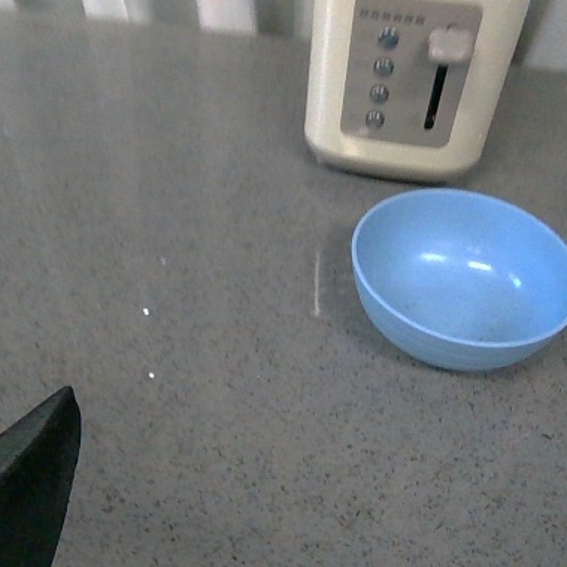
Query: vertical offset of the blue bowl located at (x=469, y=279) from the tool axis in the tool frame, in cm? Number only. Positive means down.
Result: 13.0
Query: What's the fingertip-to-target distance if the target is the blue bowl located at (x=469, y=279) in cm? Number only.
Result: 33.1
